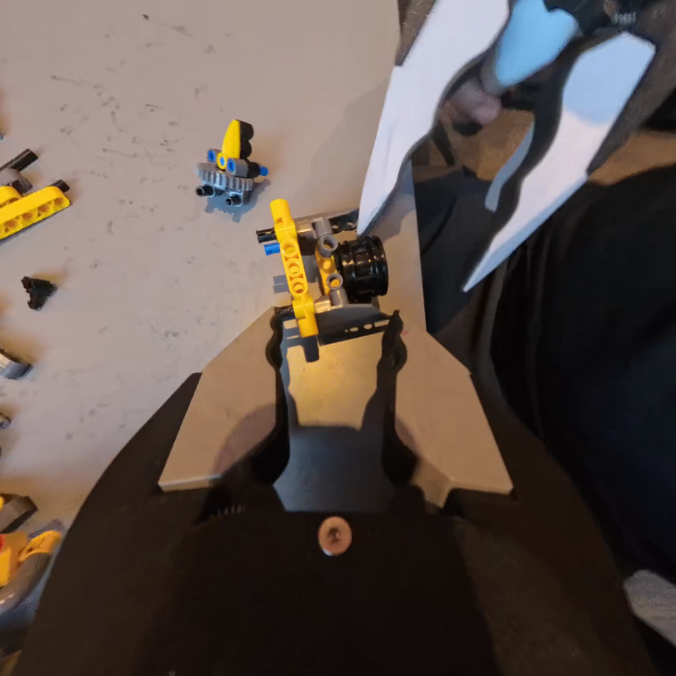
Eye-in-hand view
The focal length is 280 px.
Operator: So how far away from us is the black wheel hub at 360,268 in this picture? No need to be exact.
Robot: The black wheel hub at 360,268 sits about 13cm away.
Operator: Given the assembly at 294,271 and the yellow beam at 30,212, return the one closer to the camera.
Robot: Going with the assembly.
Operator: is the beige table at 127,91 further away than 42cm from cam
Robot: no
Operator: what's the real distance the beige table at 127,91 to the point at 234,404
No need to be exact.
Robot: 22cm
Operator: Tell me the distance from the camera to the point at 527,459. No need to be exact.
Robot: It's roughly 7cm from the lens.
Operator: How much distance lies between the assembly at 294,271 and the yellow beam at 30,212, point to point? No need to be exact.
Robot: Estimated: 15cm.
